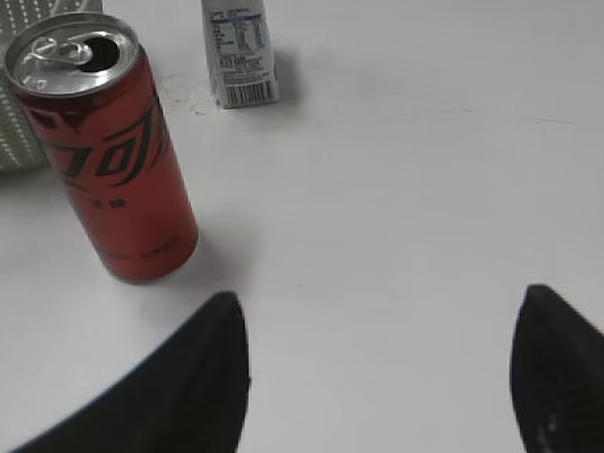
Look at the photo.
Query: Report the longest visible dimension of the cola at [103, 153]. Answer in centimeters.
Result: approximately 14.7 centimeters
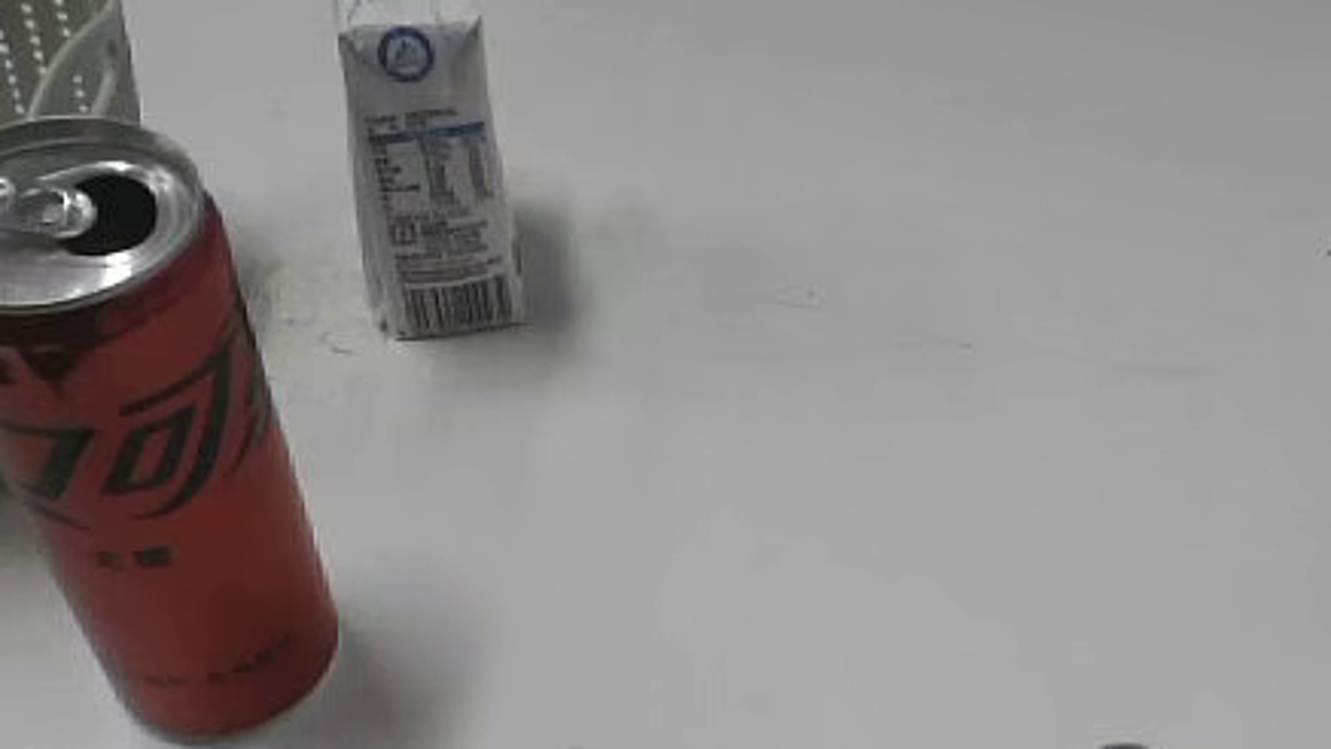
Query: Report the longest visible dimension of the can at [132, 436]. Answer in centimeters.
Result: approximately 14.6 centimeters
